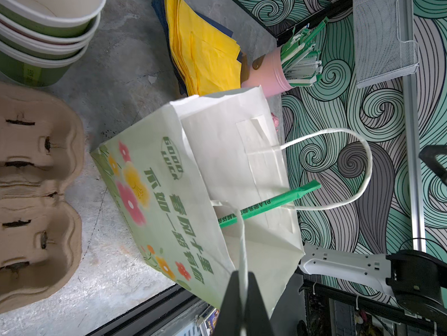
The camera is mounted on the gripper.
In the left-right direction, the green wrapped straw seen at (268, 205) is displaced from the claw by 1.5 inches right.
For the fingertips to be even with the green wrapped straw seen at (268, 205), the arm must advance 5.1 inches.
